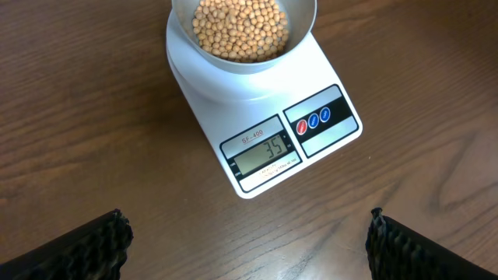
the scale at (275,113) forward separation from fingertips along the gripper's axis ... 17.2 centimetres
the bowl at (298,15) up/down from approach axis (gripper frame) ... up 7.3 centimetres
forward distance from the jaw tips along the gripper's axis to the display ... 15.3 centimetres
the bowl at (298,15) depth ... 23.6 centimetres
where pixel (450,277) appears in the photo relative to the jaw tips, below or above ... below
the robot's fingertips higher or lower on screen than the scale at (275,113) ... lower
